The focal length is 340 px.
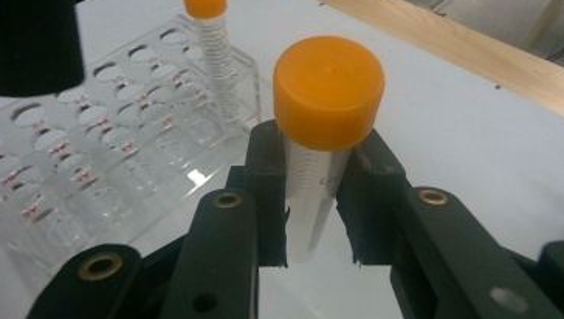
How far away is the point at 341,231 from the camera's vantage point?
8.54 inches

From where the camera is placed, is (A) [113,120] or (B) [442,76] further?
(B) [442,76]

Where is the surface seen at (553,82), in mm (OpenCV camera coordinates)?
(268, -76, 324)

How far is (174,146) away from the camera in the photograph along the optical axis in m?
0.20

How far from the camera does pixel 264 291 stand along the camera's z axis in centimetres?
19.6

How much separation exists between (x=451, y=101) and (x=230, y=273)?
0.926 ft

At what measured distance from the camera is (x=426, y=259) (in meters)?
0.06

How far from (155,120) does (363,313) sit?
0.16 meters

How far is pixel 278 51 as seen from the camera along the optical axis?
1.052ft

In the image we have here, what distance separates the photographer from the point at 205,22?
16.9 cm

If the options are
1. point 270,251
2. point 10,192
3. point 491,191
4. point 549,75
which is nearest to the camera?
point 270,251

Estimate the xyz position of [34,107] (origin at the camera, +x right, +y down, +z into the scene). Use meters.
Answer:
(-0.138, -0.029, 0.188)

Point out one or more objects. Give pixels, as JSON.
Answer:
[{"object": "orange screw cap", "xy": [323, 141]}]

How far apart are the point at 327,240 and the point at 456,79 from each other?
7.74 inches

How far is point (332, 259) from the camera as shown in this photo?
0.21 metres

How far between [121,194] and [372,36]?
0.27 m

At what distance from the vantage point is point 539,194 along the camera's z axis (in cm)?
23.0

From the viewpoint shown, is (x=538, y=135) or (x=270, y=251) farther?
(x=538, y=135)
